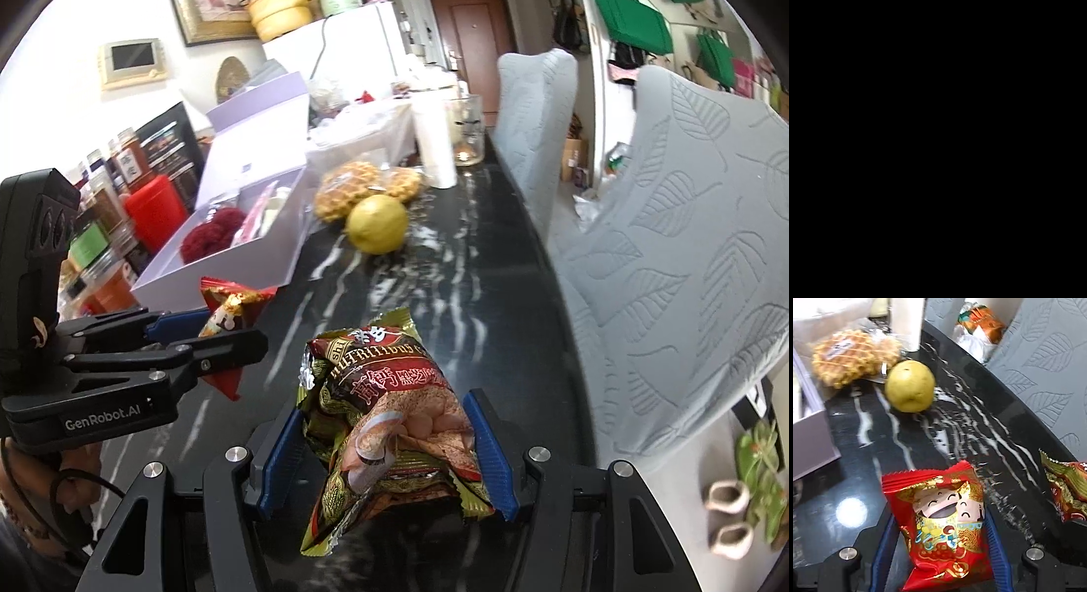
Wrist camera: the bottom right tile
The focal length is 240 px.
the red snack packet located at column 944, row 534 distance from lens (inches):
3.8
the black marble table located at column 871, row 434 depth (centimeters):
23.5
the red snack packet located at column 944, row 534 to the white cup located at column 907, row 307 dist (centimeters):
33.1
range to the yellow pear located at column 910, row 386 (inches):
8.9
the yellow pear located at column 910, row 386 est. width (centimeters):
5.2
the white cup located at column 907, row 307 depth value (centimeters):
30.9
